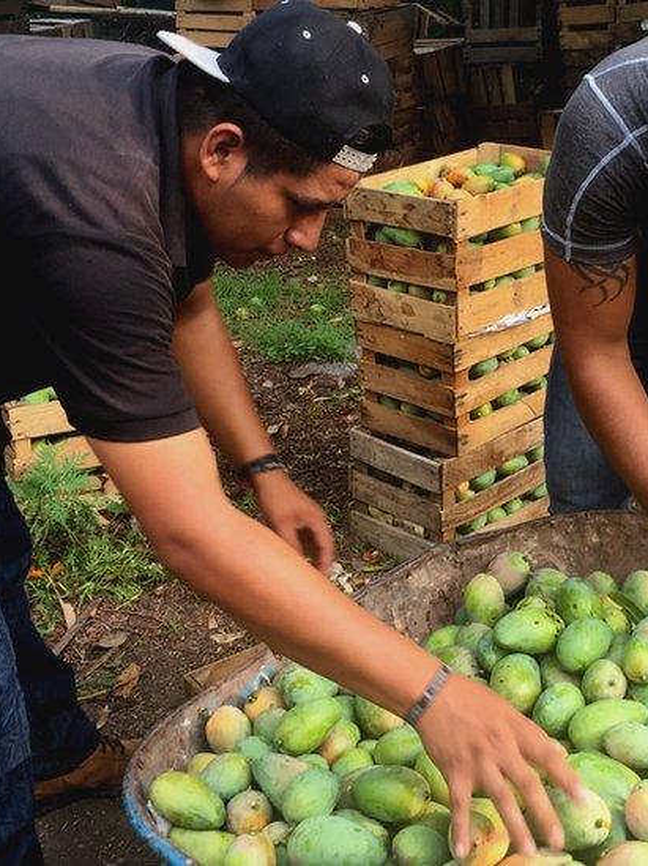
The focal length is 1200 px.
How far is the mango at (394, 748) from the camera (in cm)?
213.0
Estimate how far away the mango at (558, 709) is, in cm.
219.7
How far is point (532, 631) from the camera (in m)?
2.34
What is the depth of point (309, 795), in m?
2.01
